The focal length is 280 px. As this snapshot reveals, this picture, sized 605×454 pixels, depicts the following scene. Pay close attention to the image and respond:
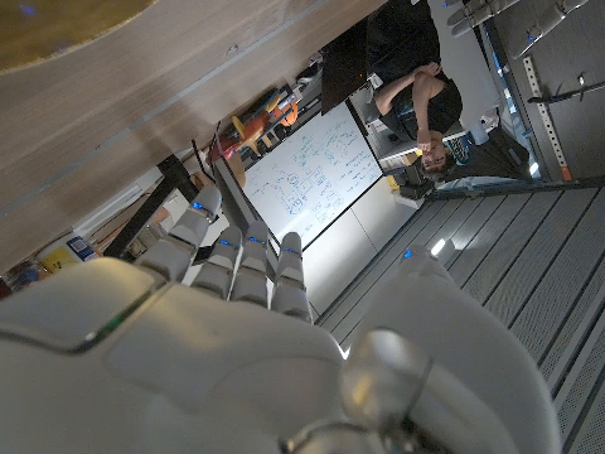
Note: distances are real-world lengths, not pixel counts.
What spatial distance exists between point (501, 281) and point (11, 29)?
88.63 inches

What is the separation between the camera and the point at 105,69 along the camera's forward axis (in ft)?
0.71

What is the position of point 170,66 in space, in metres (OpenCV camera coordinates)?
(-0.128, -0.144, 0.277)

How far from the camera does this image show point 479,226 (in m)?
2.34

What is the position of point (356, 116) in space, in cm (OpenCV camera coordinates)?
(45.2, -85.2, 235.4)

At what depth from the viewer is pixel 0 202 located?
27.8cm

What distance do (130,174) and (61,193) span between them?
0.509 ft

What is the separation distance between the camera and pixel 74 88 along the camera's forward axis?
21.0cm

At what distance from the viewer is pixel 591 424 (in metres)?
1.05

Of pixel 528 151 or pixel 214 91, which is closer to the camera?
pixel 214 91

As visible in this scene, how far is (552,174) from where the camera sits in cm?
212.5

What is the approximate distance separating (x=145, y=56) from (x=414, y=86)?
208.6 centimetres

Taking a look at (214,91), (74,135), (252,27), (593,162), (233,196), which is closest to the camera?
(74,135)

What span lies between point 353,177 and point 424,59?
35.96 inches

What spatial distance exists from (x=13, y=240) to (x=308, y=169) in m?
1.98

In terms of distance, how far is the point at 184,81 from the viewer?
0.33 meters

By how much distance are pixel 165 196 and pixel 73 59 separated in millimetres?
499

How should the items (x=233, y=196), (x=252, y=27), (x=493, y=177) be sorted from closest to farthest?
1. (x=252, y=27)
2. (x=233, y=196)
3. (x=493, y=177)

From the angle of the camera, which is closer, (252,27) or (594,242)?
(252,27)

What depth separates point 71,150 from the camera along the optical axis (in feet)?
0.93

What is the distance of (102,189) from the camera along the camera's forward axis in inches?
18.55

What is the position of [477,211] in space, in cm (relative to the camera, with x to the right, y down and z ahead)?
(158.8, -13.0, 251.2)

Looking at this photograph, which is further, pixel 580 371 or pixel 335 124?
pixel 335 124
